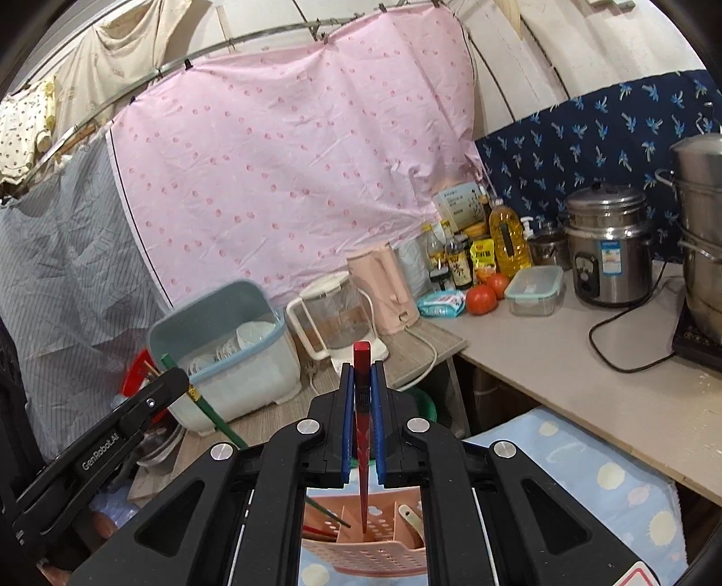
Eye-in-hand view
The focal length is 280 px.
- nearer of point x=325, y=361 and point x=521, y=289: Point x=521, y=289
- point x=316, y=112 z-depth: 30.5 inches
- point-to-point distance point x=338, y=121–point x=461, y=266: 25.7 inches
